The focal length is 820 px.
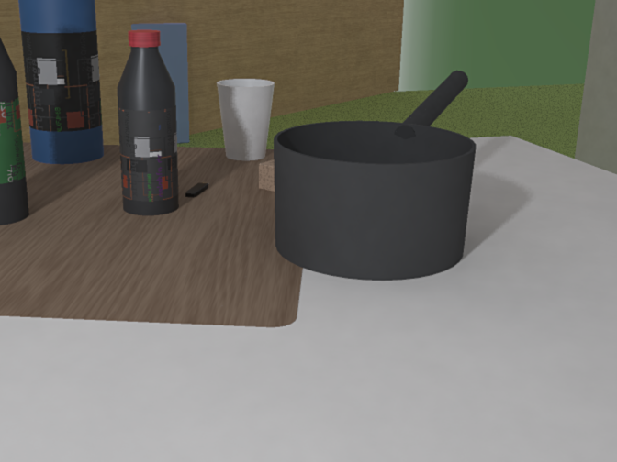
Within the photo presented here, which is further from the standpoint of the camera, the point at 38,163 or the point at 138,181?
the point at 38,163

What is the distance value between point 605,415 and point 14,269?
1.474 feet

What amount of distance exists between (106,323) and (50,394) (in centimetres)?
9.8

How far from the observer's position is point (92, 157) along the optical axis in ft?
3.25

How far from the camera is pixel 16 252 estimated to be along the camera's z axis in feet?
2.25

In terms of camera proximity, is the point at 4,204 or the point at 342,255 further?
the point at 4,204

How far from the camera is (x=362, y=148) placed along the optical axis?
78.0 cm

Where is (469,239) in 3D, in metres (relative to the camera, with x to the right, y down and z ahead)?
(0.146, 0.008, 0.748)

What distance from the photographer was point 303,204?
2.134 ft

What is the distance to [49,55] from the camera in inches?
36.70

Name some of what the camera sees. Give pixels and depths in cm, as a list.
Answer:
- plug (196, 190): 86.0 cm
- pot (375, 199): 62.4 cm
- cup (245, 116): 98.6 cm
- bottle (148, 129): 76.4 cm

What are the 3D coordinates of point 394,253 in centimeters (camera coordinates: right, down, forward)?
(6.7, 1.8, 64.1)

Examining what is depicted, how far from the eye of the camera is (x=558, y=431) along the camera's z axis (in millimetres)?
449

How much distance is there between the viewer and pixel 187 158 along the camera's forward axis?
1.02 meters

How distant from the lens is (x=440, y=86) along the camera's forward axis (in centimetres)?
85.5

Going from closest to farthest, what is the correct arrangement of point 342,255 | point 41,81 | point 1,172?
point 342,255
point 1,172
point 41,81

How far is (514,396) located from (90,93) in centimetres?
67.2

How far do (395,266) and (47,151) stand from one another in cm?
51.8
